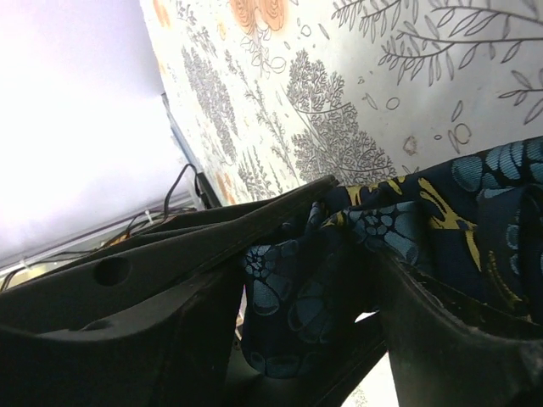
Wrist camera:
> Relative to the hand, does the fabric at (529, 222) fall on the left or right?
right
